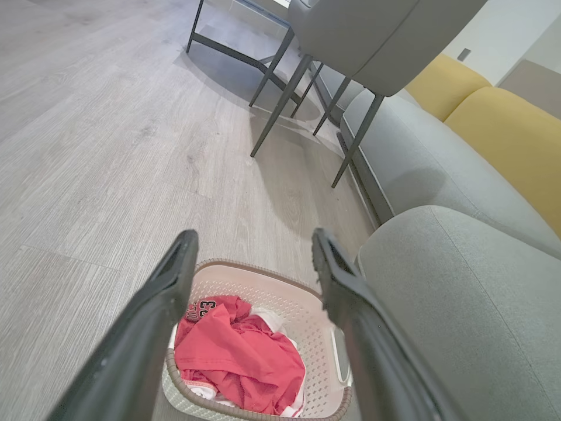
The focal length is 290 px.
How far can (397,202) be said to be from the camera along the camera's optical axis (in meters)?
1.097

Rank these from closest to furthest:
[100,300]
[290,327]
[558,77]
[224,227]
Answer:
[100,300]
[290,327]
[224,227]
[558,77]

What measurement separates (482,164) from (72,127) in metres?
1.518

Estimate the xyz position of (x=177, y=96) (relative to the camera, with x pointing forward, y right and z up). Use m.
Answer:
(1.164, -0.434, 0.483)

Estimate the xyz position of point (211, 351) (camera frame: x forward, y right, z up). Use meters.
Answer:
(0.476, -0.115, -0.235)

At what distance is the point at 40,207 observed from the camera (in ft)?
1.866

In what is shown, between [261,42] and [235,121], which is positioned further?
[261,42]

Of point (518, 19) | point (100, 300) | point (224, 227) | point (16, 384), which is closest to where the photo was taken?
point (16, 384)

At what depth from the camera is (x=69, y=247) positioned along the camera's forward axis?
545 mm

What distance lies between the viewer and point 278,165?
1.169 m

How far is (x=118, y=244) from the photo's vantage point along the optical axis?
0.599 m

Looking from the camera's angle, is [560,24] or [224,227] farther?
[560,24]

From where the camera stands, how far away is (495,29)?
7.187 ft

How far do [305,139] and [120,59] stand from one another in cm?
92.2

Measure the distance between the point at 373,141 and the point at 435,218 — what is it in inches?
31.16

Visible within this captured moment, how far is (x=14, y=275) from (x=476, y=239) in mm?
898

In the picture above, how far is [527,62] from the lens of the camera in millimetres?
1955

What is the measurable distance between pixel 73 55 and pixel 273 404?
131.3 cm

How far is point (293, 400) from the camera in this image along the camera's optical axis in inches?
19.40

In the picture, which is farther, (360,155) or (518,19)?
(518,19)

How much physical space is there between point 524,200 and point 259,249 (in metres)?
1.030

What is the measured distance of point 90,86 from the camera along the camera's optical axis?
0.931 metres

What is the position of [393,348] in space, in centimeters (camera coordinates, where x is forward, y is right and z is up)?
(6.7, 2.6, -3.1)
